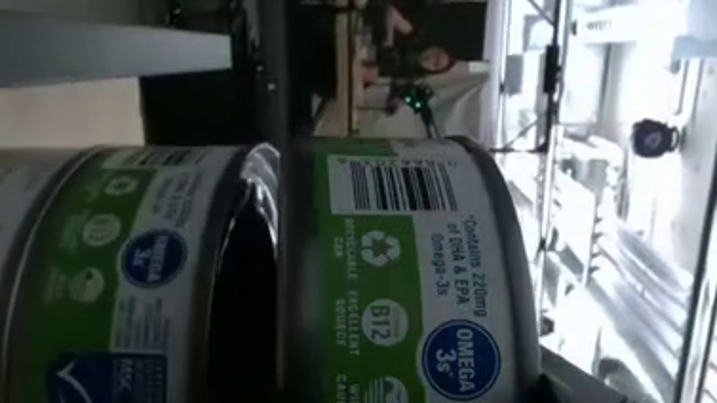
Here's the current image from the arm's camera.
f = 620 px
[request] From the camera, how far is the green-labelled round tin seen at (415, 358)? I need it in centimeters. Number only.
[reply] 8
[request] Is pixel (567, 284) less than 200cm from the camera? Write 1 for yes and 0 for no.
[reply] 0
[request] Compute the depth of pixel (624, 168) in camera coordinates. I need it in centimeters. Number only.
[reply] 400
[request] Need depth of pixel (31, 40) from the camera. I need it in centimeters. Number only.
[reply] 10
[request] Less than 450cm between the lens and pixel (242, 139)? Write 1 for yes and 0 for no.
[reply] 1
[request] How far is the green-labelled round tin seen at (415, 358) from pixel (31, 40)? I need it in centimeters. Number only.
[reply] 8
[request] distance pixel (678, 124) and pixel (714, 333)
I need it in centimeters. Number only.
[reply] 128
